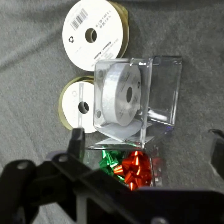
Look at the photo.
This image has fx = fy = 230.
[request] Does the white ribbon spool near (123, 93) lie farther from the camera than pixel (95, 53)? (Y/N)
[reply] N.
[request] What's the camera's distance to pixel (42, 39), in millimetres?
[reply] 385 mm.
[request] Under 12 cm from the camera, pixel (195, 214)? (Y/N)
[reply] Y.
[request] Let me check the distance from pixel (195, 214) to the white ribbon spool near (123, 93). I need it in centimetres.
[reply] 19 cm.
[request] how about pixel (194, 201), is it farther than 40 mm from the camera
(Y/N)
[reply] Y.
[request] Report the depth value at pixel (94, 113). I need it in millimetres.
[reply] 281 mm.
